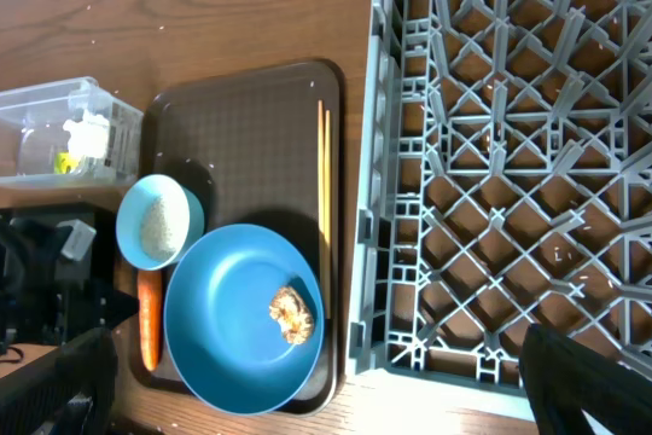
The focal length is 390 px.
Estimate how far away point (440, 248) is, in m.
0.396
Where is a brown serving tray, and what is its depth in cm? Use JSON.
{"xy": [230, 126], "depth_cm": 51.7}
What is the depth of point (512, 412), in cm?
33.6
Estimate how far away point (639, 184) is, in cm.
33.2
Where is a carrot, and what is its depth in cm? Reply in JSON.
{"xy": [149, 277], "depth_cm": 50.5}
